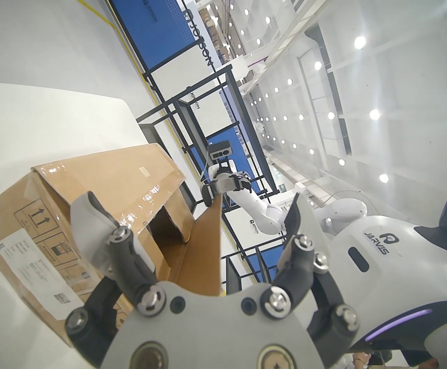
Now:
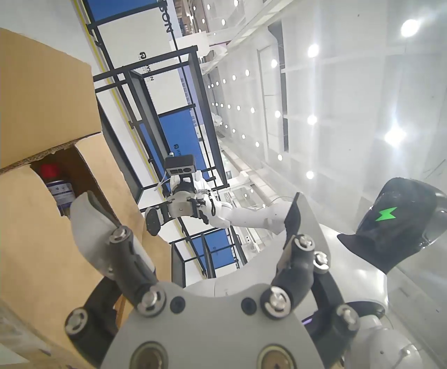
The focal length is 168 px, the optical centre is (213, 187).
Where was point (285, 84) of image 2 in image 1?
[335, 82]
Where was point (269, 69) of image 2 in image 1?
[314, 72]
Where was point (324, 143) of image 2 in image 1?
[396, 138]
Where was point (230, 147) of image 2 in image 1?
[281, 159]
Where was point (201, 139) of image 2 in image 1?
[249, 155]
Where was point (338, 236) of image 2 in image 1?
[415, 228]
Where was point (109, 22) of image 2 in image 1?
[159, 67]
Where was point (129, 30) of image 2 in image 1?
[176, 71]
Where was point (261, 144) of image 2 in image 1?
[316, 151]
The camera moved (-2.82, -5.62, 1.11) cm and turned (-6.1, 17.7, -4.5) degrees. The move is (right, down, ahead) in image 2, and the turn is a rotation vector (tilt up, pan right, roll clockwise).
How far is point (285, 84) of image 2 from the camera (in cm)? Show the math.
In image 1: (335, 82)
Lens distortion: too large to triangulate
Estimated depth: about 490.2 cm
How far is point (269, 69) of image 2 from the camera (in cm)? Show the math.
In image 1: (314, 72)
Lens distortion: too large to triangulate
Estimated depth: about 499.3 cm
